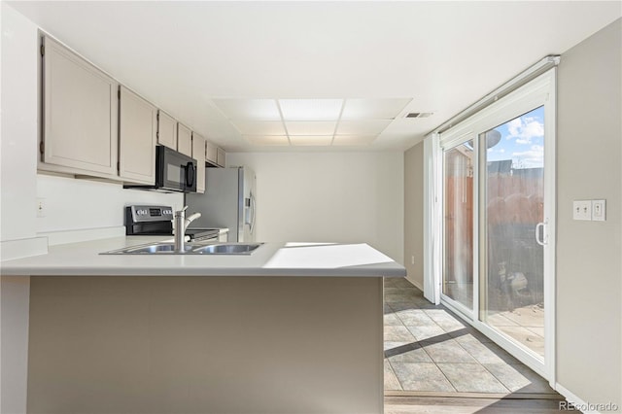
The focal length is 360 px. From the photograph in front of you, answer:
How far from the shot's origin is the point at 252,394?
169 centimetres

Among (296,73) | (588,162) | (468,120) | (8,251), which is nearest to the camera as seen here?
(8,251)

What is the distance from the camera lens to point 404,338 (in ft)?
10.0

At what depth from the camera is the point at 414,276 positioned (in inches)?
207

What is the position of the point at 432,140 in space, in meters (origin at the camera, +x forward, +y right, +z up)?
(4.31, 1.48, 0.81)

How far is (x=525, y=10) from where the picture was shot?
167 cm

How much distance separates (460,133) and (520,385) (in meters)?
2.43

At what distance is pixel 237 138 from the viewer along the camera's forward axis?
15.6 ft

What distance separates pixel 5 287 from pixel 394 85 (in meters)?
2.59

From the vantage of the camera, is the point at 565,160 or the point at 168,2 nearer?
the point at 168,2

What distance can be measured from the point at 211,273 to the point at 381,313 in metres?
0.82

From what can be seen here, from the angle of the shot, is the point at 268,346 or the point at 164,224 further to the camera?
the point at 164,224

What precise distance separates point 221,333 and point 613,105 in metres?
2.24

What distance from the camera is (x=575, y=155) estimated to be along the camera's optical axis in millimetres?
2029

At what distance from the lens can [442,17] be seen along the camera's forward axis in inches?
68.4

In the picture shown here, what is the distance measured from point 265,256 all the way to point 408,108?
2260mm

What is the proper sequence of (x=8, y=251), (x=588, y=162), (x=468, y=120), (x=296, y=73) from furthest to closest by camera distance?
(x=468, y=120) → (x=296, y=73) → (x=588, y=162) → (x=8, y=251)

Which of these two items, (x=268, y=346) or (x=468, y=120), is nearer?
(x=268, y=346)

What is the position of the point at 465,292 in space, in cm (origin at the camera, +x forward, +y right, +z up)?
(377, 163, -90)

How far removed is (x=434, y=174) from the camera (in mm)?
4375

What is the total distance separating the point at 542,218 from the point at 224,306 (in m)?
2.21

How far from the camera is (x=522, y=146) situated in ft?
8.89

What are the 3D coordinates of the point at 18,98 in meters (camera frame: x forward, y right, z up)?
(1.69, -1.39, 0.51)
